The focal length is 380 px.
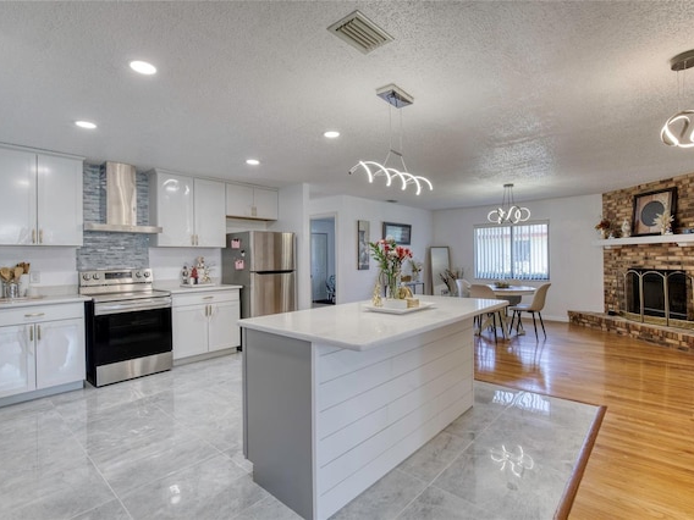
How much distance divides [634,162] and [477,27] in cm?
387

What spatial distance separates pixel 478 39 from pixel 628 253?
6042 millimetres

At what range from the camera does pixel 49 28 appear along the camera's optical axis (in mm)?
1835

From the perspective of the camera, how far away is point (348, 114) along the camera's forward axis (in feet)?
9.52

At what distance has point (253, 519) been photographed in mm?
1926

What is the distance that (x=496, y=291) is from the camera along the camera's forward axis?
5.91 m

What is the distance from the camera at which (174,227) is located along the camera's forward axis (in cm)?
471

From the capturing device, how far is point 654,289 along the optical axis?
232 inches

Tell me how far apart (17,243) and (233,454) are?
9.81ft

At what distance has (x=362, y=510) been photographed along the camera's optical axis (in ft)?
6.54

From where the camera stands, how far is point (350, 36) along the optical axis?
6.16 feet

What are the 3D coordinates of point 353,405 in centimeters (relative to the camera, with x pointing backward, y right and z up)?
(-213, 4, -81)

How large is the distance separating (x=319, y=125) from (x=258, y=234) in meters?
2.32

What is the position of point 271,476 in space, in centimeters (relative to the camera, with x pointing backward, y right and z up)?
(-213, -42, -121)

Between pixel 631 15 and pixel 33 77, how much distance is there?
127 inches

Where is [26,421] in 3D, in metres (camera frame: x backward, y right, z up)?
(-3.06, -2.57, -1.30)

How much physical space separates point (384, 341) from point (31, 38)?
2.31 metres

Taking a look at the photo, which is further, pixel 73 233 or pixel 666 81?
pixel 73 233

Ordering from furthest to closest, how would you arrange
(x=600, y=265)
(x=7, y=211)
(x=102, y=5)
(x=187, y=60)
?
(x=600, y=265)
(x=7, y=211)
(x=187, y=60)
(x=102, y=5)

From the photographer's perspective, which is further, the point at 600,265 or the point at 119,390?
the point at 600,265

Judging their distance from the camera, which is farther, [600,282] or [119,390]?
[600,282]

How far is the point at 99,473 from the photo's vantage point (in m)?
2.33

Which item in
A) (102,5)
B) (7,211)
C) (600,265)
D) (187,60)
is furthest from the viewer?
(600,265)
